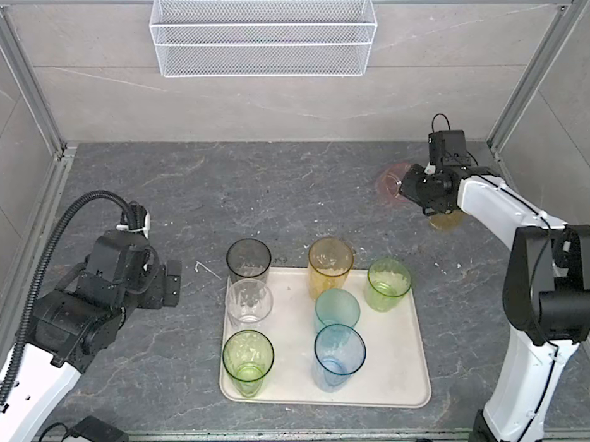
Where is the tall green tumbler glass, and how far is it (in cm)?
(247, 362), 84.7 cm
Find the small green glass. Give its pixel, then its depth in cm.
(388, 279), 96.0 cm
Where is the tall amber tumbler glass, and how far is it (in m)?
(328, 271), 0.830 m
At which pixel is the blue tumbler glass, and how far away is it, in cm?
(337, 356), 85.7 cm
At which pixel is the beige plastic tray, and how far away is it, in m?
(325, 350), 0.740 m
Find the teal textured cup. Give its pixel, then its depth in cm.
(334, 306), 89.2 cm
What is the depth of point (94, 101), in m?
1.168
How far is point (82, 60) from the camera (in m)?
1.078
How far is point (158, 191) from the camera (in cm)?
114.1
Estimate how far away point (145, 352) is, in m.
0.877
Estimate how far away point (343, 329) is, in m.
0.750
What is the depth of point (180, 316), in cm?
92.7
